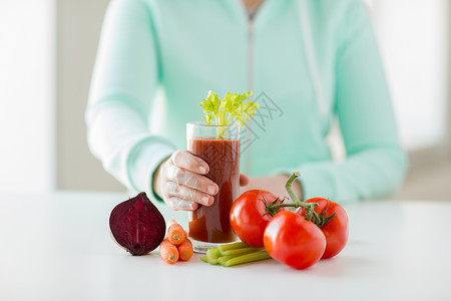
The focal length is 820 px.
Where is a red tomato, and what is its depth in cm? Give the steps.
Location: (333, 225)
Edges: (321, 198), (340, 251)
Apparent span = √((340 - 321)² + (251 - 198)²) = 56 px
True span ≈ 6.6 cm
Distance = focal length × true span / apparent span = 820 × 6.6 / 56 = 96.6 cm
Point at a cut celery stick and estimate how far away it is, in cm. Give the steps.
Location: (243, 259)
Edges: (219, 263), (269, 255)
Apparent span = √((269 - 219)² + (263 - 255)²) = 51 px
True span ≈ 5.7 cm
Distance = focal length × true span / apparent span = 820 × 5.7 / 51 = 91.6 cm
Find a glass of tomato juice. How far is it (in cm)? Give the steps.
Location: (219, 174)
Edges: (212, 247), (217, 125)
Apparent span = √((217 - 212)² + (247 - 125)²) = 122 px
True span ≈ 14.5 cm
Distance = focal length × true span / apparent span = 820 × 14.5 / 122 = 97.5 cm
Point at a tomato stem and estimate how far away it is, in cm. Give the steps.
Location: (295, 203)
Edges: (262, 195), (321, 219)
Apparent span = √((321 - 262)² + (219 - 195)²) = 64 px
True span ≈ 7.4 cm
Distance = focal length × true span / apparent span = 820 × 7.4 / 64 = 94.8 cm
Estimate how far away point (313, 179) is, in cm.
131.1
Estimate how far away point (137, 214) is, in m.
0.963
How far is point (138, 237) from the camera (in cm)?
97.0
